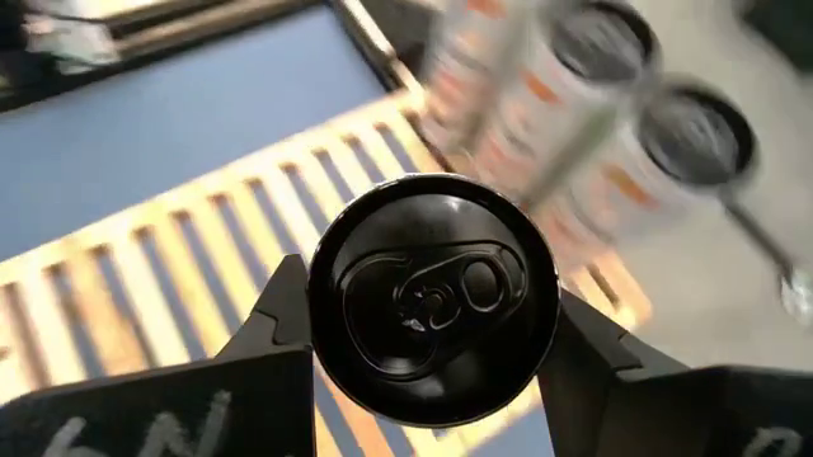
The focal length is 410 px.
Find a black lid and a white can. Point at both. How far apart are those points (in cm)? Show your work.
Black lid: at (433, 281), depth ≈ 10.2 cm
White can: at (676, 156), depth ≈ 16.7 cm
Gap in the image plane ≈ 11.2 cm
Depth gap = 16.7 - 10.2 = 6.5 cm
Straight-line distance = √(gap in the image plane² + depth gap²) = √(11.2² + 6.5²) = 12.9 cm
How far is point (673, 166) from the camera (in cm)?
16.5
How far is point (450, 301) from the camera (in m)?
0.102
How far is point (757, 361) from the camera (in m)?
1.348
